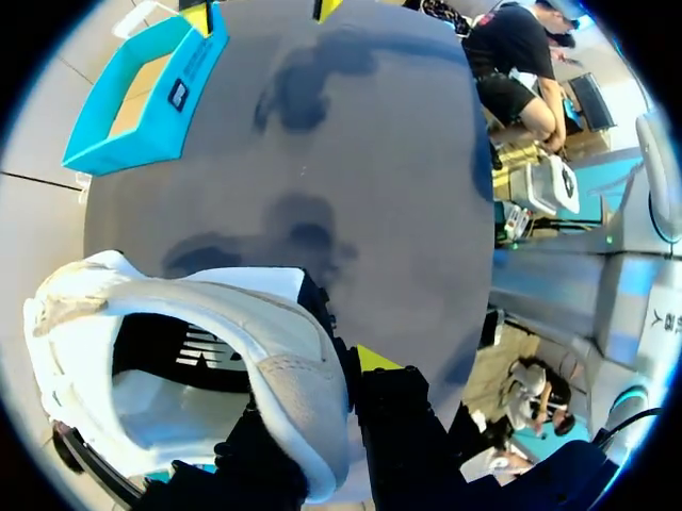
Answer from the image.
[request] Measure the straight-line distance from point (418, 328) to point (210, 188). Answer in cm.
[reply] 44.8
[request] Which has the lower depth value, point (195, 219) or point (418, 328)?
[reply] point (195, 219)
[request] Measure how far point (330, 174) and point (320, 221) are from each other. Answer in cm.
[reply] 8.3
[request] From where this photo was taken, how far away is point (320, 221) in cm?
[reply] 35.5
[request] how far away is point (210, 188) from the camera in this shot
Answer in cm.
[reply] 32.5
